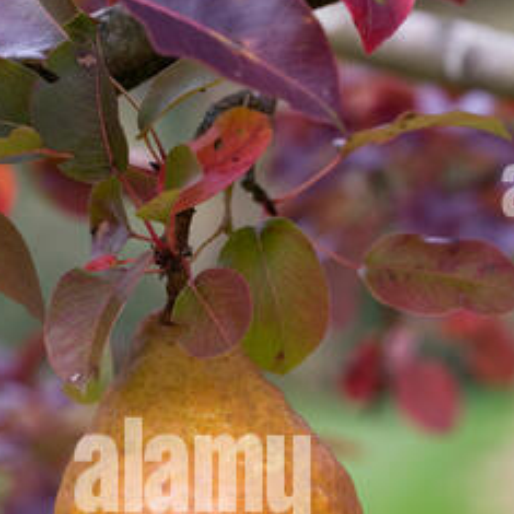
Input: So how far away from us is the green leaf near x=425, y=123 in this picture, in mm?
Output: 472 millimeters.
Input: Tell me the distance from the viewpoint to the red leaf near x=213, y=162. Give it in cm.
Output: 46.9 centimeters.
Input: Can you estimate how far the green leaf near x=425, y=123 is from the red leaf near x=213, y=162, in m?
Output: 0.055 meters.
